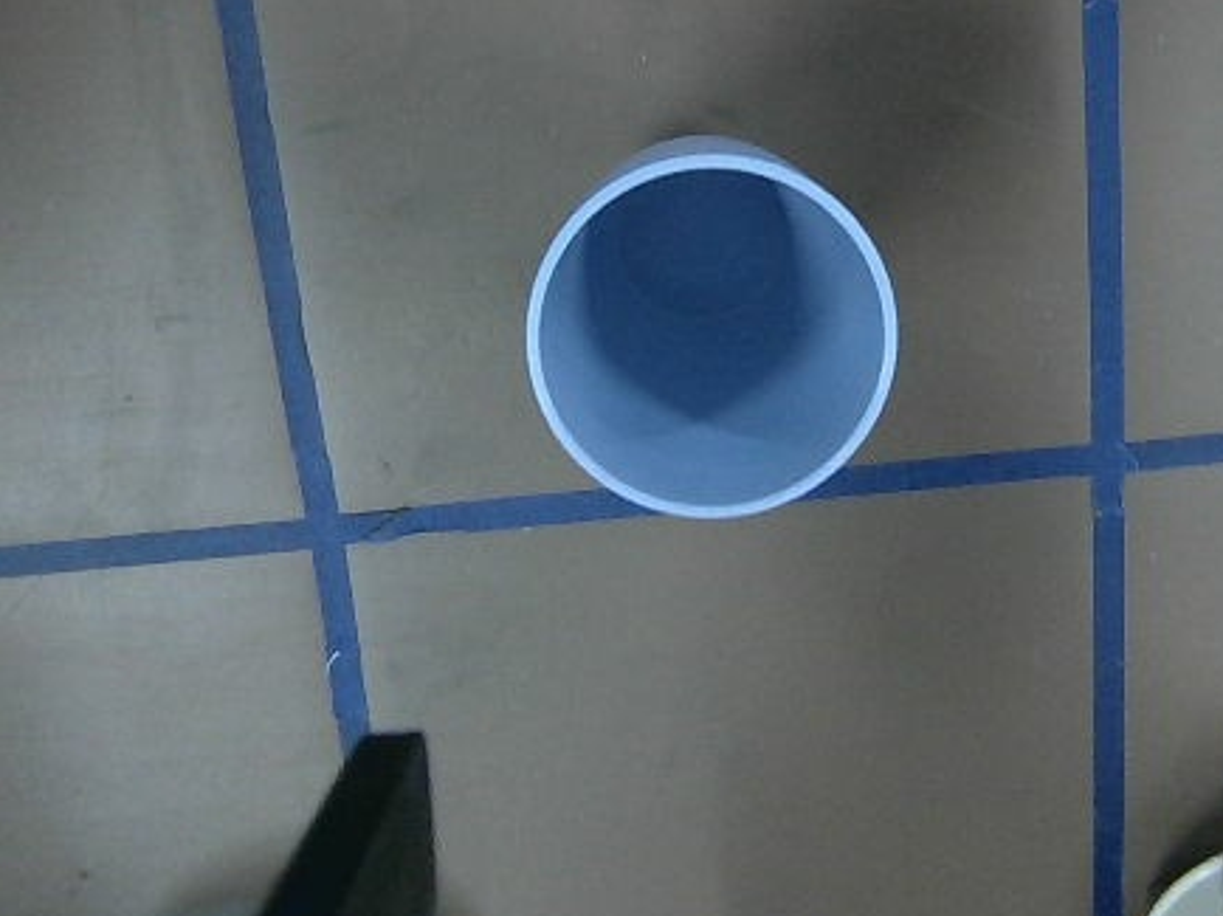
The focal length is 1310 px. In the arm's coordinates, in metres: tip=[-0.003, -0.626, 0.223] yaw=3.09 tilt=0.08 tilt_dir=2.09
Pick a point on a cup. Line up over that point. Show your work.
Cup: at (714, 328)
Where the gripper would land: (739, 372)
Offset right in the picture ~ -0.005 m
Offset up in the picture ~ 0.006 m
Picture right, in the arm's axes = (cos(yaw), sin(yaw)) = (cos(3.09), sin(3.09)) = (-0.999, 0.052)
Picture up, in the arm's axes = (-sin(yaw), cos(yaw)) = (-0.052, -0.999)
Move = offset right * picture right + offset up * picture up = -0.005 * (-0.999, 0.052) + 0.006 * (-0.052, -0.999) = (0.005, -0.006) m
Target = tip + move = (-0.003, -0.626) + (0.005, -0.006) = (0.002, -0.632) m
Distance to move = sqrt(0.005**2 + (-0.006)**2) = 0.008 m
Lined up before the move (within 0.02 m)? 0.008 < 0.02, so yes
